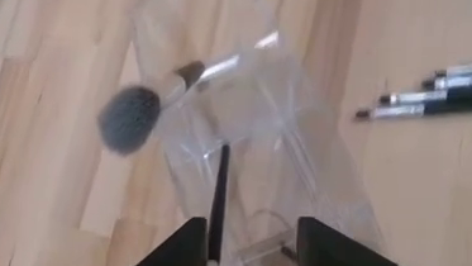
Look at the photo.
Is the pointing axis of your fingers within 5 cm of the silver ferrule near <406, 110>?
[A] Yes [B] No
B
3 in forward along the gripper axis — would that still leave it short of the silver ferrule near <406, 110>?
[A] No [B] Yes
B
